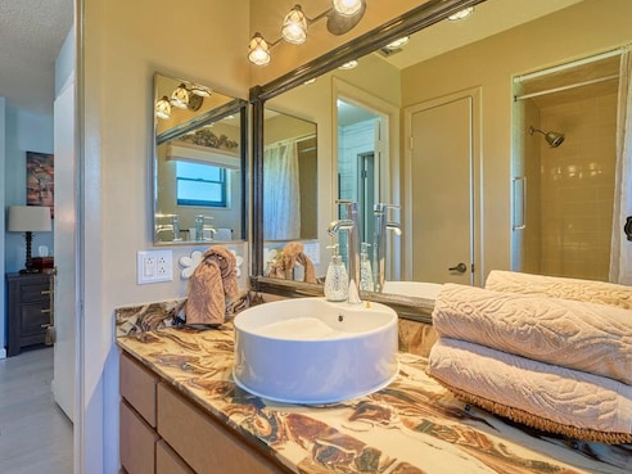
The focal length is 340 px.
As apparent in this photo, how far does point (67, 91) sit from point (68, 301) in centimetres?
127

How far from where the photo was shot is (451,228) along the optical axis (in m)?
1.02

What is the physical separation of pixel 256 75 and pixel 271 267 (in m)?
0.94

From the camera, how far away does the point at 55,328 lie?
7.63ft

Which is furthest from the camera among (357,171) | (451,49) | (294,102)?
(294,102)

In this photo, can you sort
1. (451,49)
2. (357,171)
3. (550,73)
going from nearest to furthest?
(550,73), (451,49), (357,171)

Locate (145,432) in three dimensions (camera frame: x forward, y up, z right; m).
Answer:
(1.09, -0.60, -0.52)

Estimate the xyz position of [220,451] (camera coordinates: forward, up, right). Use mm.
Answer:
(767, -468, -206)

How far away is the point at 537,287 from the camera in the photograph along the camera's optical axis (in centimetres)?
79

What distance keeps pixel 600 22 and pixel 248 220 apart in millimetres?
1439

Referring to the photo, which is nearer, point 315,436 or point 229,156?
point 315,436

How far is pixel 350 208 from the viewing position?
4.07 feet

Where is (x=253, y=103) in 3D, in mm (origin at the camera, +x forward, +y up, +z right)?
(1645, 656, -299)

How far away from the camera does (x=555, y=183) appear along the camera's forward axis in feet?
2.60

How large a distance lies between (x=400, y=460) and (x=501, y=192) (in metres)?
0.72

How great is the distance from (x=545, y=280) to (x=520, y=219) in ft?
0.57

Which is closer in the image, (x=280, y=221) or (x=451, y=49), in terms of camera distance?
(x=451, y=49)

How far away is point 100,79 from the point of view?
48.4 inches

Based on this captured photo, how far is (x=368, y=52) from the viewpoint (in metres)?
1.17

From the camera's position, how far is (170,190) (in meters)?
1.43

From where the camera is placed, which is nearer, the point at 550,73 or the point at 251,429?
the point at 251,429

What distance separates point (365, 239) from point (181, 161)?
858mm

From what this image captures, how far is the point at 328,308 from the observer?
1138 mm
